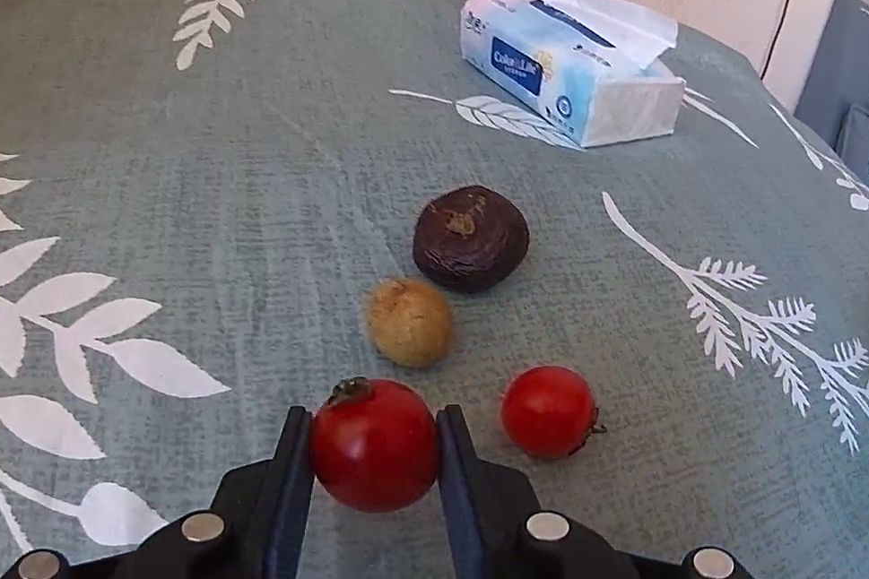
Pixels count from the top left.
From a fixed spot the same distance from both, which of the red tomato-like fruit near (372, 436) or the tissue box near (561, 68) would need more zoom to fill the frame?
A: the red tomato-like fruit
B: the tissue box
A

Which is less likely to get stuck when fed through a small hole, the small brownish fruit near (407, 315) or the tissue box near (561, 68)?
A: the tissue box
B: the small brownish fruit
B

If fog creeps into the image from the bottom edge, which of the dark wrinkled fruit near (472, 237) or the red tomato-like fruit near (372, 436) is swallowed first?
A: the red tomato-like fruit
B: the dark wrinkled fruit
A

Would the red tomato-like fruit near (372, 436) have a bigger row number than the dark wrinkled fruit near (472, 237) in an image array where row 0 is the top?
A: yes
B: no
A

